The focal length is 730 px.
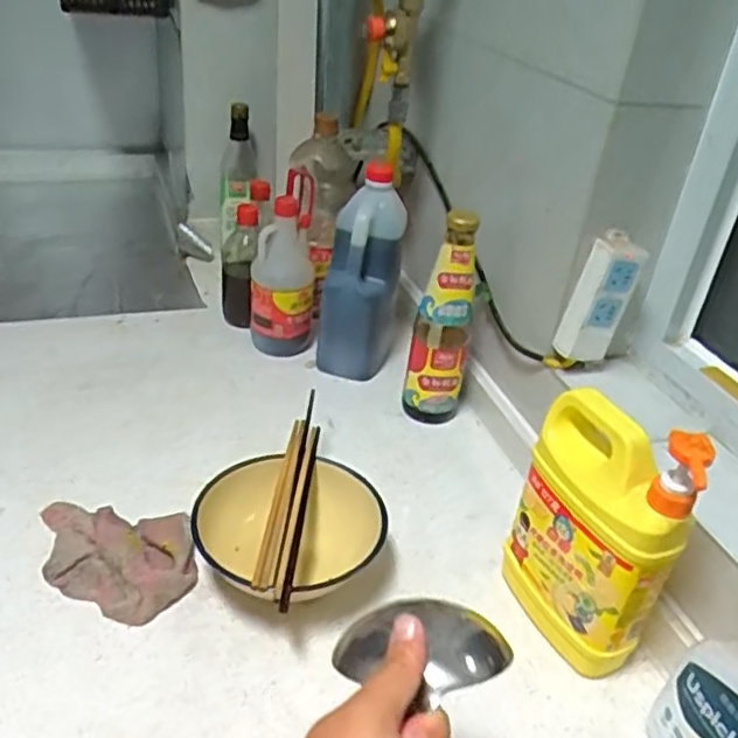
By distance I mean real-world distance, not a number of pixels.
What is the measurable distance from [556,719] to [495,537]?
0.21 m

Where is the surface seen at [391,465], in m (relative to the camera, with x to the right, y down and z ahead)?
(0.028, 0.117, 0.883)

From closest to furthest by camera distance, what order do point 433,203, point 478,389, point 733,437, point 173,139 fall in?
point 733,437
point 478,389
point 433,203
point 173,139

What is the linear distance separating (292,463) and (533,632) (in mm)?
282

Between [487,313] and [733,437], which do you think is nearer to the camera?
[733,437]

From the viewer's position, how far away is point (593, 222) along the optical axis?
74.8cm

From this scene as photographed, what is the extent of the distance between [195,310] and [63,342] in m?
0.22

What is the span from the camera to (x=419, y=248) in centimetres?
117.3

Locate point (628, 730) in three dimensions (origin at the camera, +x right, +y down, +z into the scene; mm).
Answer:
(220, 306, 614)

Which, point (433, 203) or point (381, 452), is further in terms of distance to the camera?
point (433, 203)

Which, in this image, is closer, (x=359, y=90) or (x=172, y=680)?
(x=172, y=680)

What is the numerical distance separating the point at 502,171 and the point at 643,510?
658mm

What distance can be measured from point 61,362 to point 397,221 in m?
0.53

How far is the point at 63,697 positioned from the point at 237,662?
139mm

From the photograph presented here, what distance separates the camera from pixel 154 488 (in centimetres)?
81.9

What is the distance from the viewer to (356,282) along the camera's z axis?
0.99m

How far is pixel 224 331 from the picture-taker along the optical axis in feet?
3.76

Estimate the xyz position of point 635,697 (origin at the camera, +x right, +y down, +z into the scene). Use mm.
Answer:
(235, 290, 641)

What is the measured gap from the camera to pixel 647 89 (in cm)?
68.2

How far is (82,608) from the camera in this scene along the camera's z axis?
25.87 inches

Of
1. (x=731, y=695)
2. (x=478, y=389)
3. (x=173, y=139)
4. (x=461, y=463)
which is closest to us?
(x=731, y=695)

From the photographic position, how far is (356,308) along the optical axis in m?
1.01

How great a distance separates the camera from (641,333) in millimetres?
829
